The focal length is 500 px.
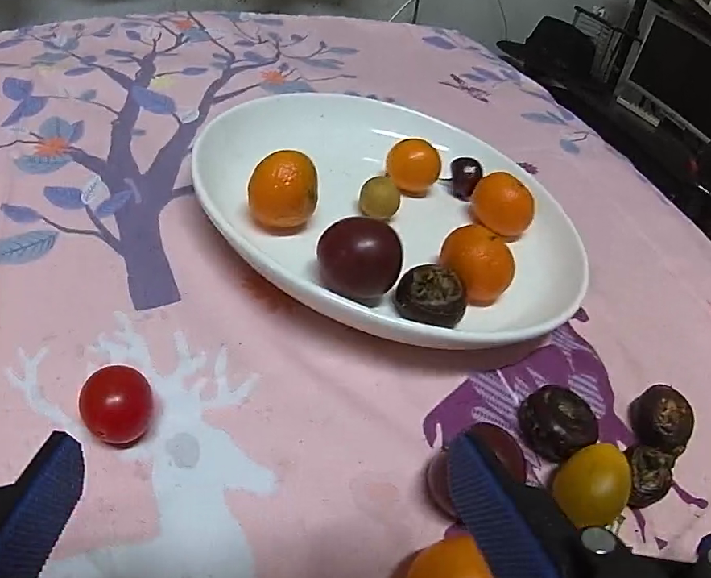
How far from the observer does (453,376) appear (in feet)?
0.79

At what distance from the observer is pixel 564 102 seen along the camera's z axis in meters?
1.22

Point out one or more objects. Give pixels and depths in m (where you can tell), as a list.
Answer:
- dark purple plum (359,257): 0.228 m
- white oval plate (554,308)
- small greenish-yellow fruit (379,197): 0.308 m
- red cherry tomato (115,405): 0.162 m
- dark cherry (465,176): 0.360 m

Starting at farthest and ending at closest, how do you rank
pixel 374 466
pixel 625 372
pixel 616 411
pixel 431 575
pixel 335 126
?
pixel 335 126 > pixel 625 372 > pixel 616 411 > pixel 374 466 > pixel 431 575

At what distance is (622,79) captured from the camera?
140.4 cm

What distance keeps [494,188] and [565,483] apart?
0.648ft

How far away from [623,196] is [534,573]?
48.2cm

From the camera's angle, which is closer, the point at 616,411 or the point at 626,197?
the point at 616,411

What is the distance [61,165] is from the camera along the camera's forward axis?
11.13 inches

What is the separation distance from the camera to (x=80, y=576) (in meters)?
0.13

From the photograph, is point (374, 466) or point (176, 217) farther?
point (176, 217)

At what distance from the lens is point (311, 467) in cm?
18.9

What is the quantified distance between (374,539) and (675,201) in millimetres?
1126

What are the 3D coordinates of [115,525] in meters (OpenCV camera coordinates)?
(-0.083, 0.085, 0.147)

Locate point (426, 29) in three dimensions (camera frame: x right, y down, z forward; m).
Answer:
(0.131, -0.419, 0.726)

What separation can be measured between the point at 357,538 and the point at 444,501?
0.04m

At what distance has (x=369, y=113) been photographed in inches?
15.33

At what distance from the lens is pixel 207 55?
1.525 feet
